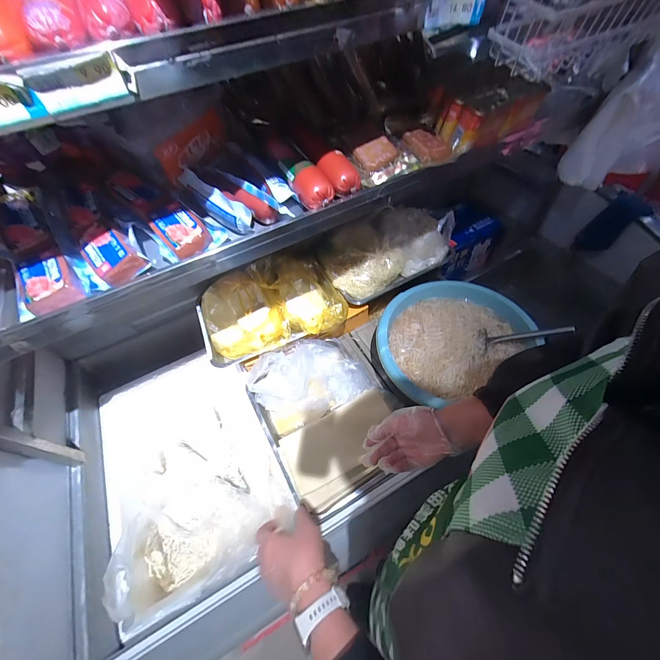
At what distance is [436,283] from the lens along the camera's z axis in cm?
82.0

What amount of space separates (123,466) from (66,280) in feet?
1.903

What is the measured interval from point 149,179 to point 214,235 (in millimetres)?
153

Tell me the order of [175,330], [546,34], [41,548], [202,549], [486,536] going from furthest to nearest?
[175,330], [202,549], [41,548], [546,34], [486,536]

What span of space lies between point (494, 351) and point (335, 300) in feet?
1.363

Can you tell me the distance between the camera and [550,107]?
2.025 ft

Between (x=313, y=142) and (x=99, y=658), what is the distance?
3.296ft

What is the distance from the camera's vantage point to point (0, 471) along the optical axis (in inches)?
21.10

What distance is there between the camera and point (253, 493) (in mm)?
755

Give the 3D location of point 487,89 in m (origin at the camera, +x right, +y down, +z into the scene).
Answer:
(0.291, -0.444, 0.555)

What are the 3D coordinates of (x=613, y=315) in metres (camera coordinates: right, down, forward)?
(0.269, -0.014, 0.286)

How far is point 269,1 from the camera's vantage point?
34.1 cm

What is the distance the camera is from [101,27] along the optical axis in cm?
27.7

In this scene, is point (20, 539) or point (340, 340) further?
point (340, 340)

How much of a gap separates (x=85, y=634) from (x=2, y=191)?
0.812 meters

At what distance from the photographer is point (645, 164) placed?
0.741 m

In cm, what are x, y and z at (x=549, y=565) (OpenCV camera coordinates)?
(9.6, 10.3, 13.1)

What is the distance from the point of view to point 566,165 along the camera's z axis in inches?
29.25

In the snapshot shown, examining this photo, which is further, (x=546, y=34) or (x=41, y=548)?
(x=41, y=548)

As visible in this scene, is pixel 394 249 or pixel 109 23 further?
pixel 394 249

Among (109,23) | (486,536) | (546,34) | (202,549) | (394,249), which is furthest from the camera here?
(394,249)

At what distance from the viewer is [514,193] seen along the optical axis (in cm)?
107.5

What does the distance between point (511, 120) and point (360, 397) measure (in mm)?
655
